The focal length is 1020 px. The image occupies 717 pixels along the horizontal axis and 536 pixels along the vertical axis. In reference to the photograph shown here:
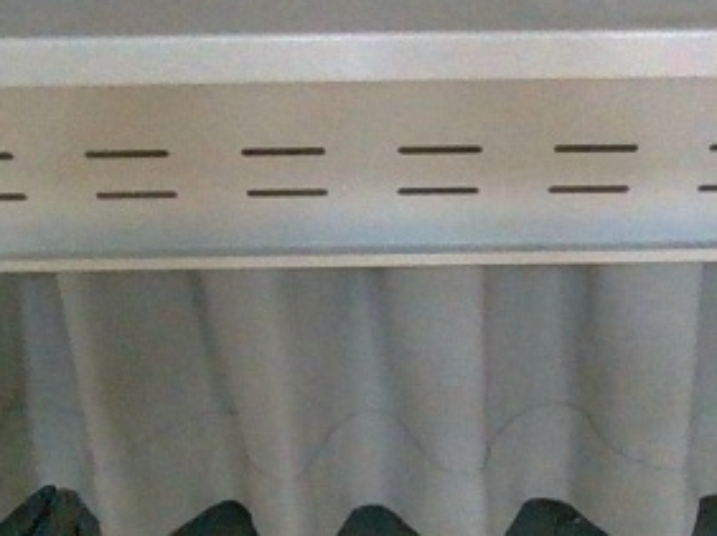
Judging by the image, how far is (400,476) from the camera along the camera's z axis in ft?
2.53

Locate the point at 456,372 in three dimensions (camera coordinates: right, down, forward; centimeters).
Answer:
(6.9, 7.4, 71.9)

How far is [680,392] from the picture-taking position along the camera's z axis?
2.343 feet

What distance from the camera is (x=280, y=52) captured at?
1.321 feet

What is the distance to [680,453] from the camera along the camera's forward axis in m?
0.74

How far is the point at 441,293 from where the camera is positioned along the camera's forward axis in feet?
2.29

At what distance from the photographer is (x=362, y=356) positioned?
0.75m

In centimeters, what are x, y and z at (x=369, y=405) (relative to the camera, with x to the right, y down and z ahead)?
(0.9, 10.6, 78.4)

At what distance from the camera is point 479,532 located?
28.69 inches

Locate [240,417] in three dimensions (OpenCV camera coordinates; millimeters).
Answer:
(-88, 111, 754)

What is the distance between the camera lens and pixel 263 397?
2.387ft

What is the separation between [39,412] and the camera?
2.592 ft
